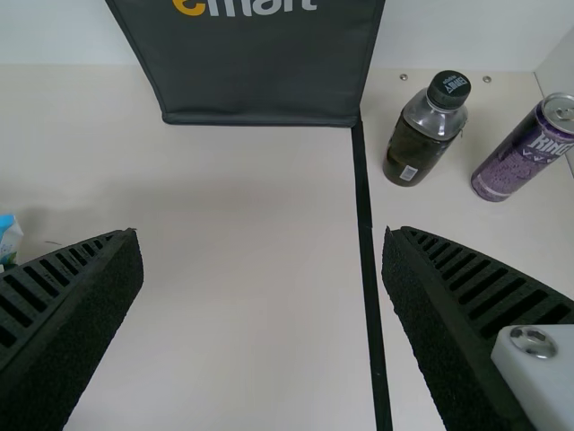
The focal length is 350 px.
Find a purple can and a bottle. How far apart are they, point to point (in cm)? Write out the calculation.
Purple can: at (543, 136), depth: about 37.1 cm
Bottle: at (435, 116), depth: about 38.1 cm
Offset across the image: about 11.4 cm
Depth offset = 38.1 - 37.1 = 1.0 cm
Straight-line distance = sqrt(offset across the image^2 + depth offset^2) = sqrt(11.4^2 + 1.0^2) = 11.4 cm
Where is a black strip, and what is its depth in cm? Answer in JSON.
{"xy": [361, 166], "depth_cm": 51.4}
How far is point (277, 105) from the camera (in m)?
0.514
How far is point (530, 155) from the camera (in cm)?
39.5
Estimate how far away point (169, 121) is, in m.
0.533
